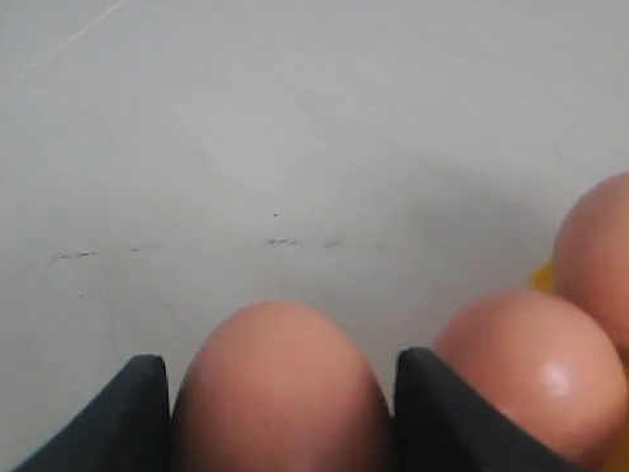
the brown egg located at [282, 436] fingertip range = 1.9 cm.
